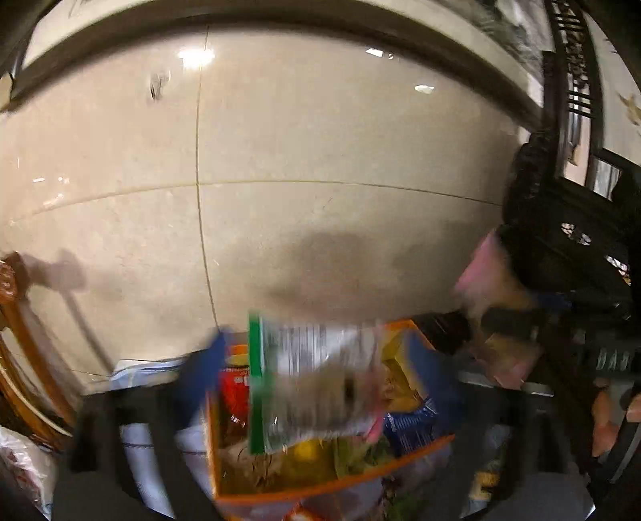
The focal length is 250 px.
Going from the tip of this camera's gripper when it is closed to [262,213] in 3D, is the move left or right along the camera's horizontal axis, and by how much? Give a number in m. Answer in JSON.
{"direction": "left", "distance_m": 0.070}

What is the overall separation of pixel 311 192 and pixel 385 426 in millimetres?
349

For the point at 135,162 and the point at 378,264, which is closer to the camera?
the point at 135,162

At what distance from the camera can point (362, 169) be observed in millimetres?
310

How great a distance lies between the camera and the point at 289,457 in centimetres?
24.2

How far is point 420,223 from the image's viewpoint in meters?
0.38

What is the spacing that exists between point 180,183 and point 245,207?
0.09m

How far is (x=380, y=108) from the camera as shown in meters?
0.27

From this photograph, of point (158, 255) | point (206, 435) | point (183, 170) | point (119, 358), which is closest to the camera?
point (206, 435)

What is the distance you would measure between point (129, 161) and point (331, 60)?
28.0 centimetres

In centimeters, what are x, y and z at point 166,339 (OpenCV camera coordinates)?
(-26.8, 13.3, 36.4)

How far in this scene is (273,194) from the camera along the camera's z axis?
0.979 feet

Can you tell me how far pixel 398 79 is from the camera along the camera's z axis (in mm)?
253

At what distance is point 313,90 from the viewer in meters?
0.24

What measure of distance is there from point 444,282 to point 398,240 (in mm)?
176

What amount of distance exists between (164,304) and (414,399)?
0.44 metres

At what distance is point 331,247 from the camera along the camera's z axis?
1.172 feet

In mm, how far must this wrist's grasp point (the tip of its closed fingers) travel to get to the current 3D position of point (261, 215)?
215

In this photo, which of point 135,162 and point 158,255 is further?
point 158,255

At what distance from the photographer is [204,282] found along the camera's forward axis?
0.33m

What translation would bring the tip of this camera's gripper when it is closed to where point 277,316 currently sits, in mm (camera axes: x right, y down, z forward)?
(-65, 49, 264)

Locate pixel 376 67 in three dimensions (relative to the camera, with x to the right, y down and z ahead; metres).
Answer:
(0.077, -0.258, 0.240)

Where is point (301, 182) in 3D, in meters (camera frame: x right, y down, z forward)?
(-0.021, -0.104, 0.299)

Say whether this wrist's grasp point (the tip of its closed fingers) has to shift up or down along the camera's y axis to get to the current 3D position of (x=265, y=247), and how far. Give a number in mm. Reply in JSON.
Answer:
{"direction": "up", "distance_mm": 58}

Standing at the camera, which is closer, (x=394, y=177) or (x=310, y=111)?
(x=310, y=111)

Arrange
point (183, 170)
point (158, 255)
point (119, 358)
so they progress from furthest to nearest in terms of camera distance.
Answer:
point (119, 358) > point (158, 255) > point (183, 170)

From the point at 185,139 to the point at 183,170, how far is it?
0.04 meters
